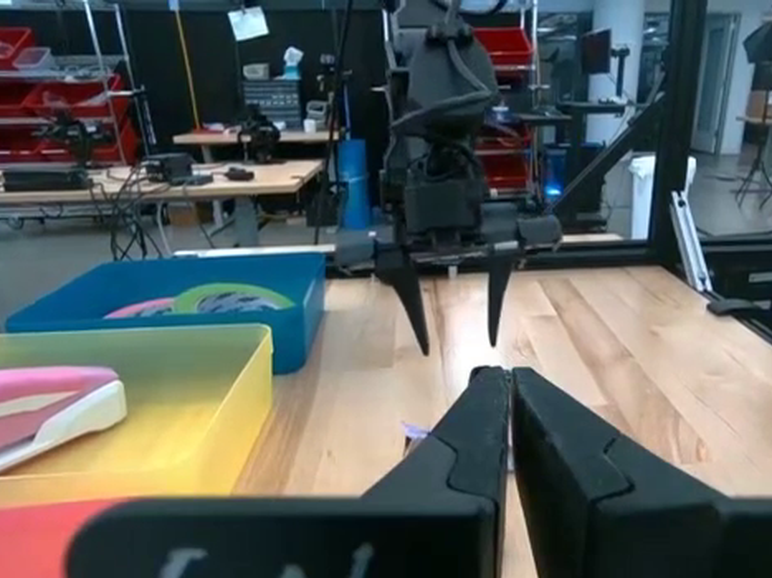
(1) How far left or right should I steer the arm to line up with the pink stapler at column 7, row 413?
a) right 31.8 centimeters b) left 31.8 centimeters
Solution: b) left 31.8 centimeters
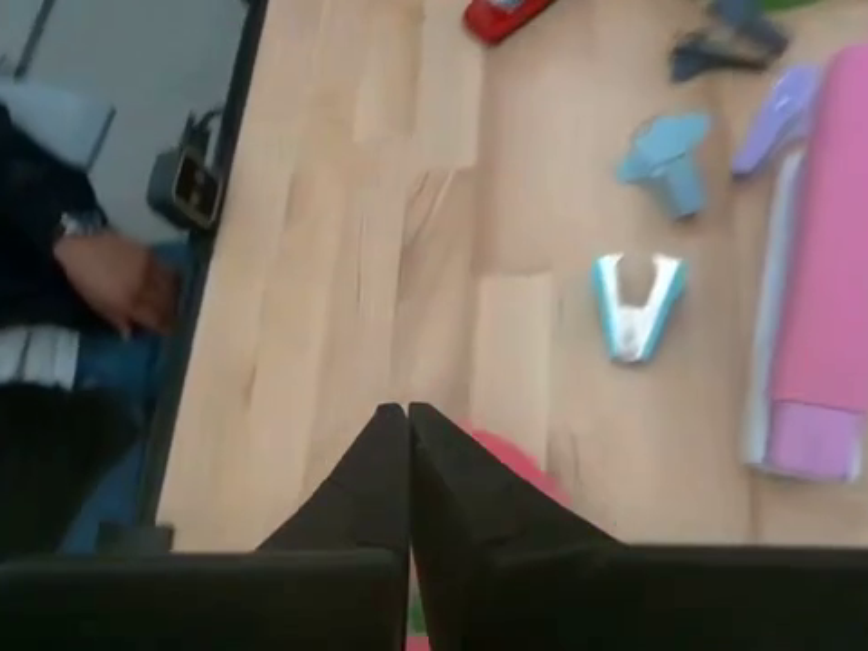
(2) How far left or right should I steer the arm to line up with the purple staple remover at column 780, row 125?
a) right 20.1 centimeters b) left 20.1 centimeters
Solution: a) right 20.1 centimeters
